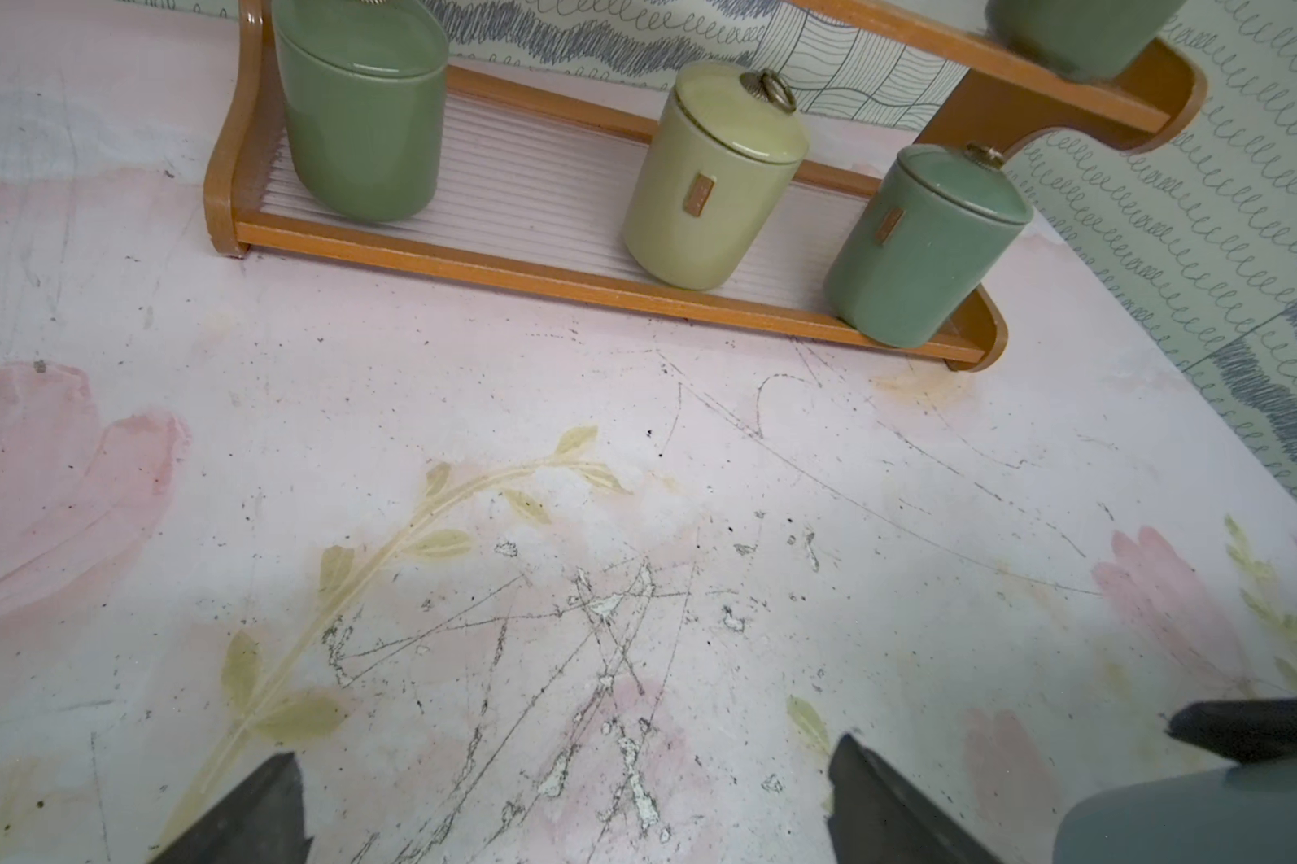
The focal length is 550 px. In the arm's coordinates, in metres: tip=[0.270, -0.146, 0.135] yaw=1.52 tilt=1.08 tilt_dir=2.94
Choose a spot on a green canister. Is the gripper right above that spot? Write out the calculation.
Green canister: at (942, 218)
Spot straight below the gripper: (480, 827)
Gap right in the image ≈ 0.212 m
Gap up in the image ≈ 0.262 m
Image right, in the arm's axes = (cos(yaw), sin(yaw)) = (cos(1.52), sin(1.52)) = (0.051, 0.999)
Image up, in the arm's axes = (-sin(yaw), cos(yaw)) = (-0.999, 0.051)
Move = gap right * image right + gap up * image up = 0.212 * (0.051, 0.999) + 0.262 * (-0.999, 0.051) = (-0.251, 0.225) m
New position = tip + move = (0.270, -0.146) + (-0.251, 0.225) = (0.019, 0.079) m
Distance to move = sqrt((-0.251)^2 + 0.225^2) = 0.337 m
Lined up (within 0.02 m)? 0.337 >= 0.02, so no
